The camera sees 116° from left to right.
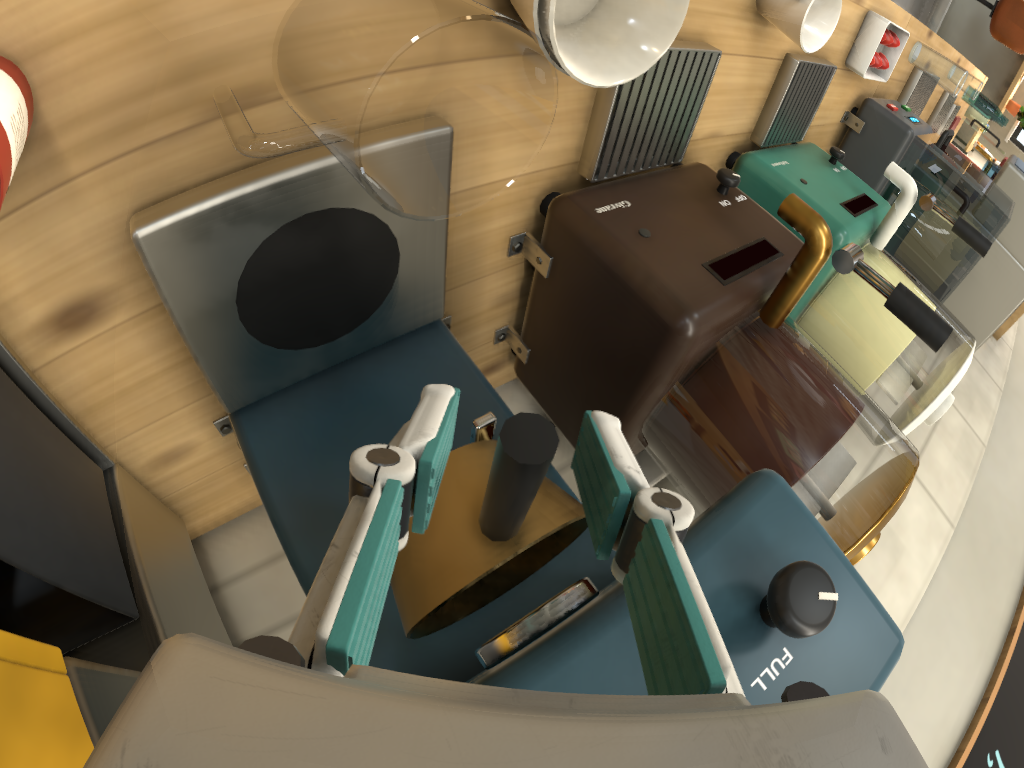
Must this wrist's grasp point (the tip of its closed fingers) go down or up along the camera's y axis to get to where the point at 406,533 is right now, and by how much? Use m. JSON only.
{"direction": "down", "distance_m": 0.018}

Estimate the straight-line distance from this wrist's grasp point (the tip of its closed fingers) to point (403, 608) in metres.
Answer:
0.11

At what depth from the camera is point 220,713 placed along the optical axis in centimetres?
3.6

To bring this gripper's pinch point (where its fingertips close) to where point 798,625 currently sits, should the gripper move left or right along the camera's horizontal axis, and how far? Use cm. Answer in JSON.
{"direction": "right", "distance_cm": 9.3}

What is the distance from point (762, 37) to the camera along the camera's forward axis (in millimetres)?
428

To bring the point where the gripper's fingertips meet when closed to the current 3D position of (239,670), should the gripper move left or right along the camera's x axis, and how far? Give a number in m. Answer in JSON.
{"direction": "left", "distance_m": 0.030}

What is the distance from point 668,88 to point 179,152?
39.9 cm

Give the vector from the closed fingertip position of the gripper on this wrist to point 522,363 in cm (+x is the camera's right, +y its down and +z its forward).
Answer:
(1.1, -4.7, 43.5)

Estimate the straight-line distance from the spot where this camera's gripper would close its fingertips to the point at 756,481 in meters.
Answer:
0.11

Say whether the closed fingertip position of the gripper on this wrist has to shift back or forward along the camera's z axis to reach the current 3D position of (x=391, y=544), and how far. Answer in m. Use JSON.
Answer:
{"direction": "back", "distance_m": 0.064}

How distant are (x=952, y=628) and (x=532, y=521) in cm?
88.1

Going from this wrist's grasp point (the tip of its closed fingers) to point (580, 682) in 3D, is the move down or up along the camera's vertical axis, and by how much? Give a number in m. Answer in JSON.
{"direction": "down", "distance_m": 0.074}

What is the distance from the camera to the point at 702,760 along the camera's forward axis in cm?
4.1

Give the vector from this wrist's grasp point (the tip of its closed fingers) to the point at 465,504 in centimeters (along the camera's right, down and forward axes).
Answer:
(-2.2, 3.0, 4.6)

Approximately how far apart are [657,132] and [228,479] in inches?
22.41

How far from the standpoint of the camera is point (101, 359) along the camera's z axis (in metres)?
0.28

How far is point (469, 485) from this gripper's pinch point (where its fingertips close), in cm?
6.2

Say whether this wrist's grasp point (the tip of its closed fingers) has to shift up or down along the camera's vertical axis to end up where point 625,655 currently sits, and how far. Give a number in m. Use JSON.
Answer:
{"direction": "down", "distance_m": 0.068}

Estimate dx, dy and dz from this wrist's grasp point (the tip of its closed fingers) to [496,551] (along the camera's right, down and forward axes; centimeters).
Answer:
(-0.8, 4.6, 2.9)

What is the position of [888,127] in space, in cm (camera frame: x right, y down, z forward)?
(67.1, -45.7, 64.4)
